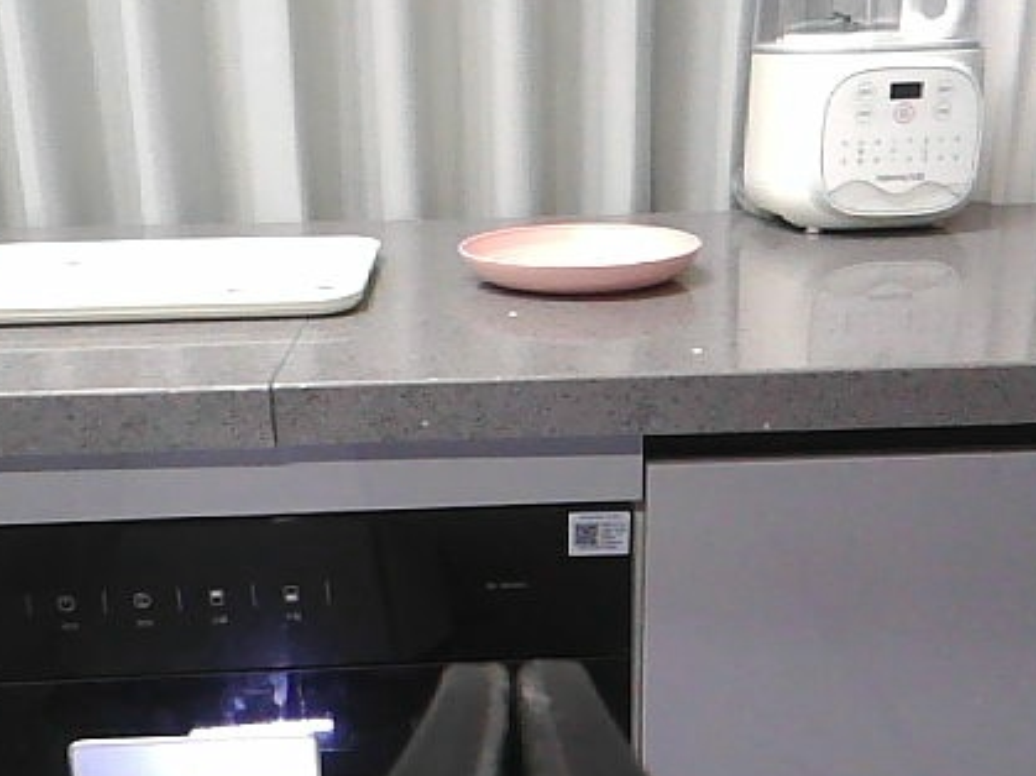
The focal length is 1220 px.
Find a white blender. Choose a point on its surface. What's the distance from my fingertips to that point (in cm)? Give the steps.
Where the fingertips would meet: pixel (516, 757), depth ≈ 12.0 cm
White blender: pixel (866, 97), depth ≈ 110.3 cm
Forward = object depth - fingertip depth = 110.3 - 12.0 = 98.3 cm
Right of the fingertips ≈ 31.4 cm
Down from the fingertips ≈ -34.8 cm
Total distance = √(forward² + right² + down²) = √(98.3² + 31.4² + (-34.8)²) = 108.9 cm
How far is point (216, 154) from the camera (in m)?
1.349
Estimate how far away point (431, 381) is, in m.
0.736
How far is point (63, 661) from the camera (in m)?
0.804
